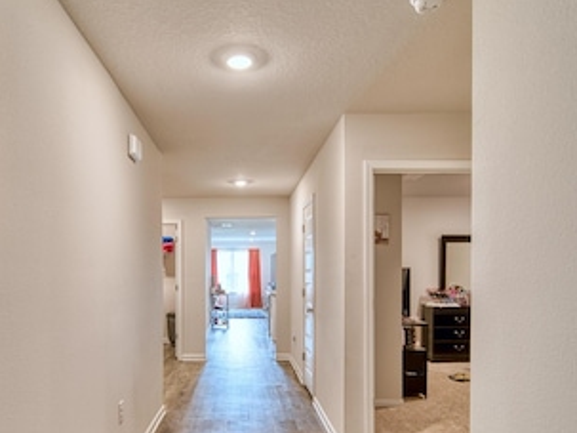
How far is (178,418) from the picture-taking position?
375 centimetres

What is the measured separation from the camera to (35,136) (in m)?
1.53

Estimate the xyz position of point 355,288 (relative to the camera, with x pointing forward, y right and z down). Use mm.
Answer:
(3143, 428, 504)

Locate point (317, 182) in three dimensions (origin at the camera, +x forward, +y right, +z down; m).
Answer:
(4.33, 0.23, -0.28)

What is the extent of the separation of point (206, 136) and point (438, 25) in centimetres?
202

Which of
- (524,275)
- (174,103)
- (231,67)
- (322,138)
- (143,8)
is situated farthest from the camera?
(322,138)

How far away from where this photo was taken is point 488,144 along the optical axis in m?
1.36

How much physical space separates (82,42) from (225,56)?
2.13ft

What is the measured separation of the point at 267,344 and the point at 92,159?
6.45m

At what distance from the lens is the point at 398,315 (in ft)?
14.2

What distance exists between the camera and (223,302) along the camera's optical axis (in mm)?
11360

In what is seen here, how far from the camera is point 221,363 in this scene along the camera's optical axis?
6211 mm

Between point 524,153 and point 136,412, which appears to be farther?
point 136,412

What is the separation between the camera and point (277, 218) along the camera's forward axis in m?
6.77

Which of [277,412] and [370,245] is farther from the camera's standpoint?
[277,412]

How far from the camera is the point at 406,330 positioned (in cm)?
489

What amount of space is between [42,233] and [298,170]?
143 inches

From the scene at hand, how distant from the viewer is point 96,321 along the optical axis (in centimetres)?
211

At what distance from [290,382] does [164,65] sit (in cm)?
390

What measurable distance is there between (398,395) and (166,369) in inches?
117

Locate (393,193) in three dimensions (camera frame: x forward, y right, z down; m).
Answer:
(4.44, 0.92, -0.17)

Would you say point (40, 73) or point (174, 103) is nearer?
point (40, 73)

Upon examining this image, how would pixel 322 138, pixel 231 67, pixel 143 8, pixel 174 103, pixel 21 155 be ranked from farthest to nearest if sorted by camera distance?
pixel 322 138
pixel 174 103
pixel 231 67
pixel 143 8
pixel 21 155
